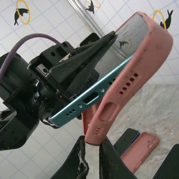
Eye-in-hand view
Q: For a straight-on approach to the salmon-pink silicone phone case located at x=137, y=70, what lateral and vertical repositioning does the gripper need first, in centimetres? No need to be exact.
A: right: 2 cm, up: 5 cm
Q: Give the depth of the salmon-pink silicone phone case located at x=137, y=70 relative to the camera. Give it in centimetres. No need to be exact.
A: 6 cm
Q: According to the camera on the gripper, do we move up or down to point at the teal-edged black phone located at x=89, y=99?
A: up
